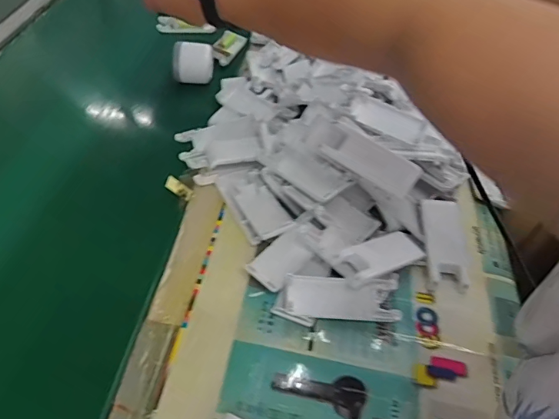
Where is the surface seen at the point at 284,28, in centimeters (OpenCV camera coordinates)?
(0.4, -14.1, 34.2)

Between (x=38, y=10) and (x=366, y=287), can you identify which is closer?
(x=366, y=287)

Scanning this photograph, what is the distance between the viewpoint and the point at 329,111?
496mm

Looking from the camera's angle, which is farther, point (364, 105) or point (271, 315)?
point (364, 105)

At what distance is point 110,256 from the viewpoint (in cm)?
57.9

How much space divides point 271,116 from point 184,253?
0.751ft

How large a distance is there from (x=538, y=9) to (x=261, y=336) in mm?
311

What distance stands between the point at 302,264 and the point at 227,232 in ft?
0.298

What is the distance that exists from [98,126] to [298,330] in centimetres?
38.8

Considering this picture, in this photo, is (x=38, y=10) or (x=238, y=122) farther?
(x=38, y=10)

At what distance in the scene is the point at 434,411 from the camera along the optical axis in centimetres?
37.3

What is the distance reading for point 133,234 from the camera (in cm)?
59.5

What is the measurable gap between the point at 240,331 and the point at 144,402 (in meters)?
0.099

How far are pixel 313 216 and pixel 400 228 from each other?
10.2 centimetres

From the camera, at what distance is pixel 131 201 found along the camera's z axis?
596 millimetres

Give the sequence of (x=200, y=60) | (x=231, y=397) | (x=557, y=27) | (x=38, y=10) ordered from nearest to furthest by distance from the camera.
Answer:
(x=557, y=27)
(x=231, y=397)
(x=200, y=60)
(x=38, y=10)

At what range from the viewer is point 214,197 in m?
0.505

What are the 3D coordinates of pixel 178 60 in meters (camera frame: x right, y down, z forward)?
(-0.150, -0.222, 0.644)

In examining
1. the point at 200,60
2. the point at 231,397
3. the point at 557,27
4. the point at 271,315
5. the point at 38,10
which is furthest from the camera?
the point at 38,10

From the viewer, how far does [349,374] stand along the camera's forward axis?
38.5 centimetres

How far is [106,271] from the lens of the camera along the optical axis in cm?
57.2

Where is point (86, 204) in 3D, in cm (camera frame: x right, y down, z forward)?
(-26.2, -0.7, 57.8)

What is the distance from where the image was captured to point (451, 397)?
37.9 centimetres
